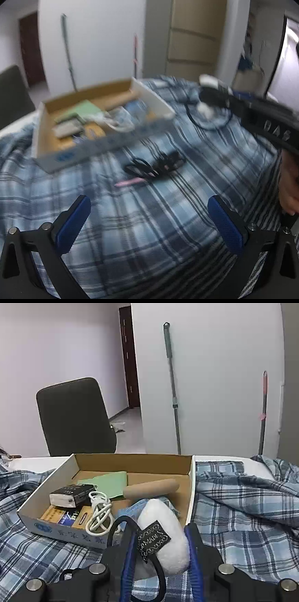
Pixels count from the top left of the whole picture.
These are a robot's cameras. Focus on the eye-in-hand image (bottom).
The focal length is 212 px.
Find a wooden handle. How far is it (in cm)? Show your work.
Position in the image: (152, 487)
Edges: (123, 495), (179, 484)
Size in the image = sqrt((179 - 123)^2 + (495 - 484)^2) = 57 px
True size: about 7.9 cm
Distance = focal length * true size / size in the image = 212 * 7.9 / 57 = 29.4 cm
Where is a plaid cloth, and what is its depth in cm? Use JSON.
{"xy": [279, 537], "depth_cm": 22.9}
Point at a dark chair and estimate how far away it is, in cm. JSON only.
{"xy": [77, 417], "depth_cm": 103.6}
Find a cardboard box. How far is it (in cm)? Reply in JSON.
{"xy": [104, 493], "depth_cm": 34.1}
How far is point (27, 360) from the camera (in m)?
1.639
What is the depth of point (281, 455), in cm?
117.7
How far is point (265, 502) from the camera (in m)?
0.254
